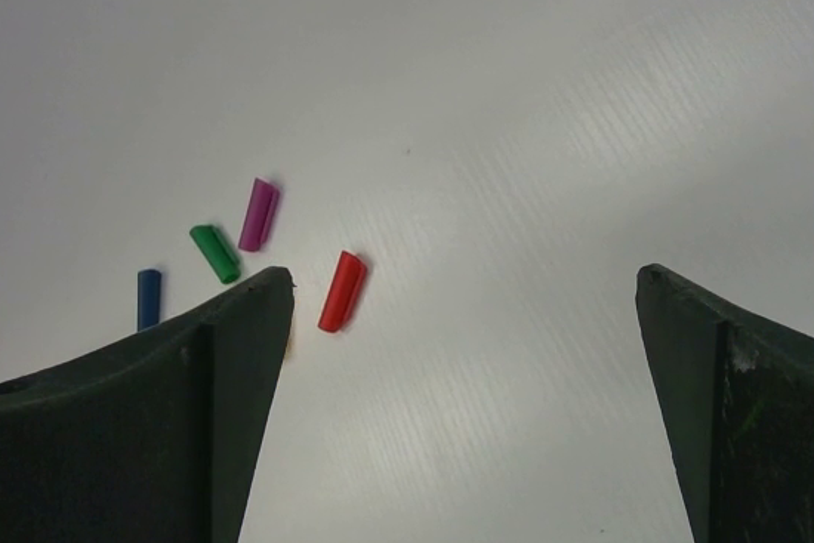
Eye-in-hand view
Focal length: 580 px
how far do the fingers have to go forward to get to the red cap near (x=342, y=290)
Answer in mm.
Approx. 75 millimetres
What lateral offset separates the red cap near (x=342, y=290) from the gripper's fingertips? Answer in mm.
Left: 62 millimetres
